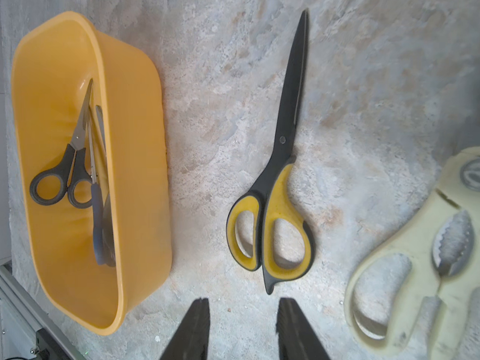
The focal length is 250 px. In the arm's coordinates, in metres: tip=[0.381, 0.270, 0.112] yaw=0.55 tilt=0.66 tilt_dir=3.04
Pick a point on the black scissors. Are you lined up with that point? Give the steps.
Black scissors: pixel (265, 200)
Going straight down, the gripper lands at: (318, 229)
Gap right in the picture: about -0.037 m
Gap up in the picture: about 0.016 m
Picture right, in the arm's axes = (cos(yaw), sin(yaw)) = (cos(0.55), sin(0.55)) = (0.853, 0.523)
Picture up, in the arm's axes = (-sin(yaw), cos(yaw)) = (-0.523, 0.853)
Move = gap right * picture right + gap up * picture up = -0.037 * (0.853, 0.523) + 0.016 * (-0.523, 0.853) = (-0.040, -0.006) m
Target = tip + move = (0.381, 0.270) + (-0.040, -0.006) = (0.341, 0.264) m
Length of the move = sqrt((-0.040)^2 + (-0.006)^2) = 0.040 m
Lined up (within 0.02 m)? 0.040 >= 0.02, so no
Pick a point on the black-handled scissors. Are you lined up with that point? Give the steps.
Black-handled scissors: pixel (76, 147)
Going straight down, the gripper lands at: (318, 229)
Gap right in the picture: about -0.269 m
Gap up in the picture: about 0.048 m
Picture right, in the arm's axes = (cos(yaw), sin(yaw)) = (cos(0.55), sin(0.55)) = (0.853, 0.523)
Picture up, in the arm's axes = (-sin(yaw), cos(yaw)) = (-0.523, 0.853)
Move = gap right * picture right + gap up * picture up = -0.269 * (0.853, 0.523) + 0.048 * (-0.523, 0.853) = (-0.255, -0.100) m
Target = tip + move = (0.381, 0.270) + (-0.255, -0.100) = (0.126, 0.170) m
Length of the move = sqrt((-0.255)^2 + (-0.100)^2) = 0.274 m
Lined up (within 0.02 m)? 0.274 >= 0.02, so no
